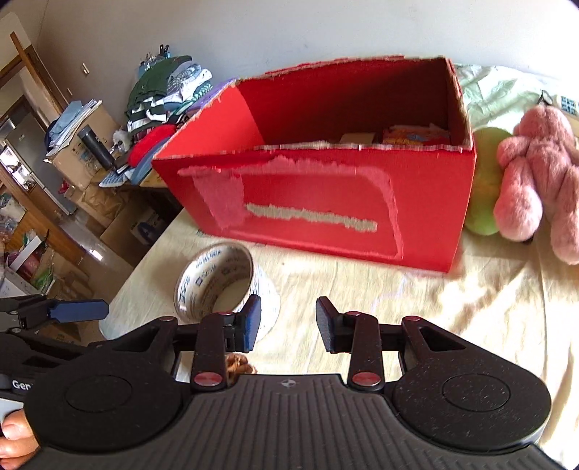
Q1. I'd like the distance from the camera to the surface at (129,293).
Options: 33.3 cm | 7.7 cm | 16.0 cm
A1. 33.3 cm

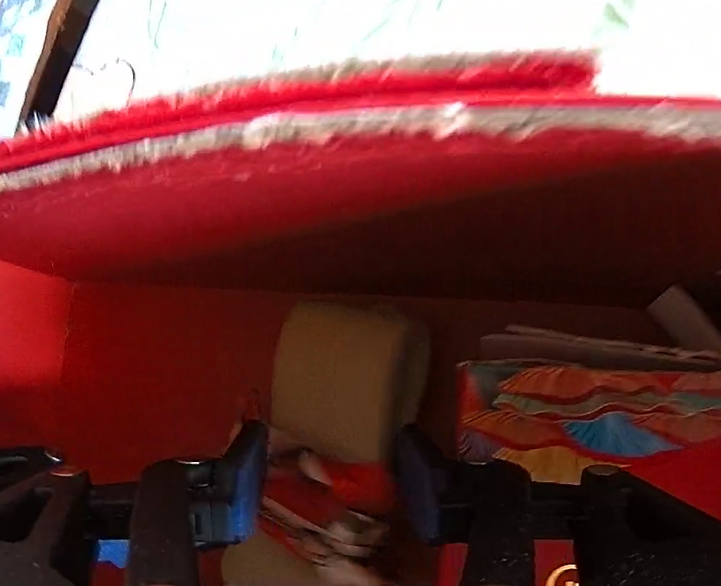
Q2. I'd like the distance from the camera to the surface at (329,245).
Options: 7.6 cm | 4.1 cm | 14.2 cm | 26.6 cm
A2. 14.2 cm

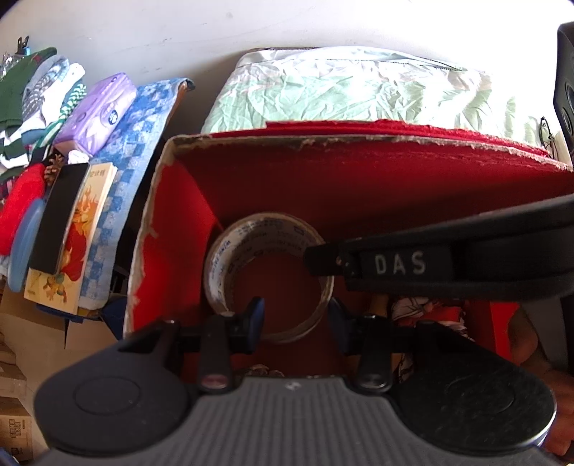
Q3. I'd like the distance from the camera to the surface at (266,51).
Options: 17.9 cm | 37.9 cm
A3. 37.9 cm

